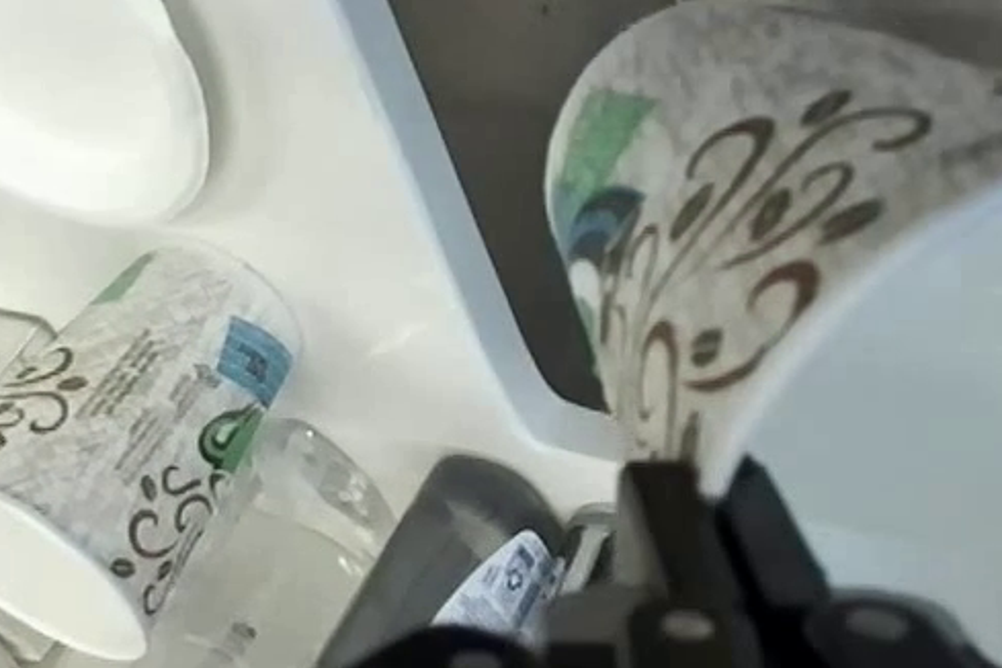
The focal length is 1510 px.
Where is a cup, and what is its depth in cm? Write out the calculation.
Pixel: (62, 501)
Opposite edges: (5, 377), (222, 492)
Size in the image = sqrt((222 - 5)^2 + (492 - 377)^2) = 246 px
Real size ≈ 7.2 cm
Depth = focal length * real size / size in the image = 1510 * 7.2 / 246 = 44.2 cm
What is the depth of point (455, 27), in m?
0.440
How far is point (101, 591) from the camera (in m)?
0.422
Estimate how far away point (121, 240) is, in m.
0.490
